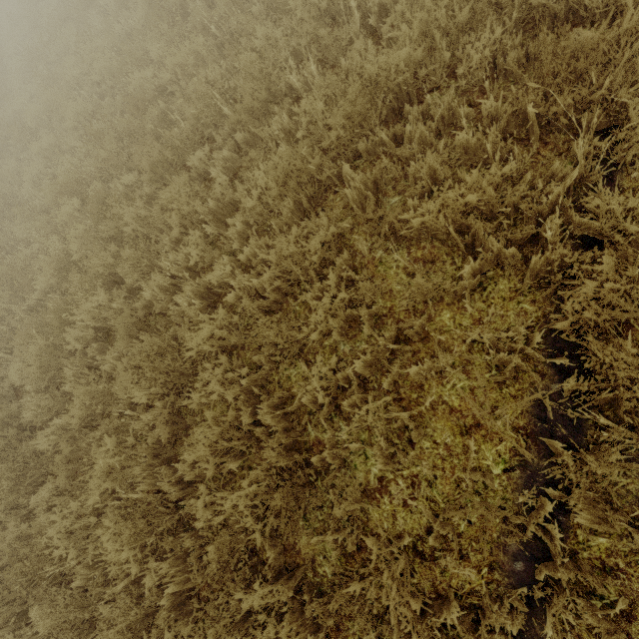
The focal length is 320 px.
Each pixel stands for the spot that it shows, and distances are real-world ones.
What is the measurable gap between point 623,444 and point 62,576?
609 centimetres

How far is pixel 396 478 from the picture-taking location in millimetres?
2643

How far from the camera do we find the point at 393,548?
7.64ft

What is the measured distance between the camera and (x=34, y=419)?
4.67 m

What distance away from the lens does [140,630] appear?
3146 millimetres

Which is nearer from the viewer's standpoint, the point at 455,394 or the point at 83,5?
the point at 455,394

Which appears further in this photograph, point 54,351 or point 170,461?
point 54,351

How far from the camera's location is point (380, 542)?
242 centimetres

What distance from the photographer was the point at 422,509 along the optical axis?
236cm

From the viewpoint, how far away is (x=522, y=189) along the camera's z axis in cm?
254

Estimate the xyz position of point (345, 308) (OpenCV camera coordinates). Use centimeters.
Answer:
(27, -12, 321)

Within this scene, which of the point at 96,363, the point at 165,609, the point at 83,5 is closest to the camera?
the point at 165,609

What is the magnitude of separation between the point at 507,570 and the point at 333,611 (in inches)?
51.3

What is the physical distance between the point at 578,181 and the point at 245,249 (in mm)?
3200

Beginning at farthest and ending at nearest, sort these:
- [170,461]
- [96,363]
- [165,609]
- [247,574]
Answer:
[96,363] > [170,461] > [165,609] > [247,574]

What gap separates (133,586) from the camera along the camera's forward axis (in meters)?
3.31

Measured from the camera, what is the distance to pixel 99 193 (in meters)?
5.16

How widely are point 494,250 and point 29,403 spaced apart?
6.39 meters

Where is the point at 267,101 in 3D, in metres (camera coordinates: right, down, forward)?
(-0.74, -3.07, 4.50)

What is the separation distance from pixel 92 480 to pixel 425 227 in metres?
4.12

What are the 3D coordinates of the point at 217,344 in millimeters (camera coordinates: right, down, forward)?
(-1082, 269, 3377)

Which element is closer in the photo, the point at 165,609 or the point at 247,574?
the point at 247,574

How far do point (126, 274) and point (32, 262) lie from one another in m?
2.74
